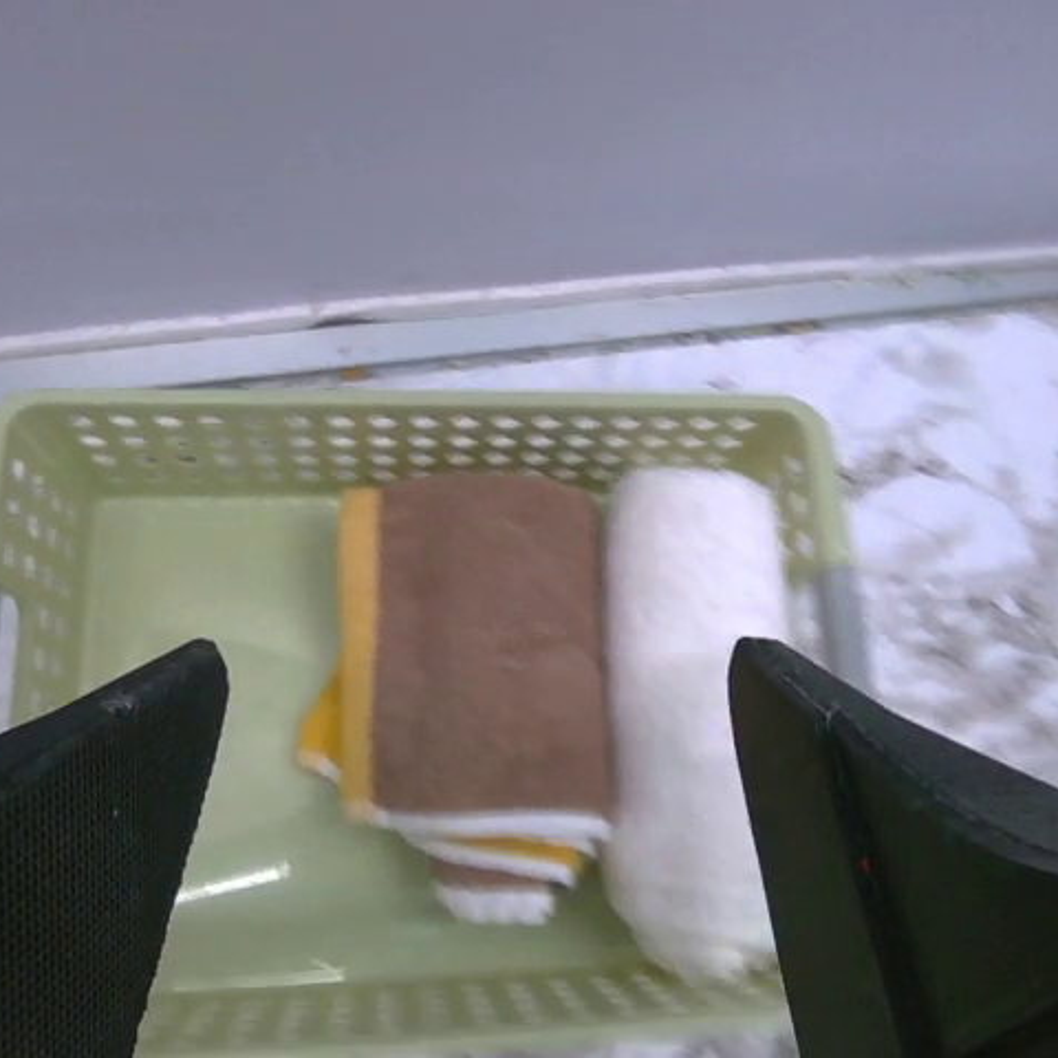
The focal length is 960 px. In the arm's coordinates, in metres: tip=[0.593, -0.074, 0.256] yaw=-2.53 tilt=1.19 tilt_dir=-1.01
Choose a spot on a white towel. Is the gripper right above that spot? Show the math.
White towel: at (691, 527)
Where the gripper would land: (429, 765)
Gap right in the picture: about 0.089 m
Gap up in the picture: about 0.080 m
Picture right, in the arm's axes = (cos(yaw), sin(yaw)) = (cos(-2.53), sin(-2.53)) = (-0.819, -0.574)
Picture up, in the arm's axes = (-sin(yaw), cos(yaw)) = (0.574, -0.819)
Move = gap right * picture right + gap up * picture up = 0.089 * (-0.819, -0.574) + 0.080 * (0.574, -0.819) = (-0.027, -0.117) m
New position = tip + move = (0.593, -0.074) + (-0.027, -0.117) = (0.566, -0.191) m
Distance to move = sqrt((-0.027)^2 + (-0.117)^2) = 0.120 m
Lined up (within 0.02 m)? 0.120 >= 0.02, so no
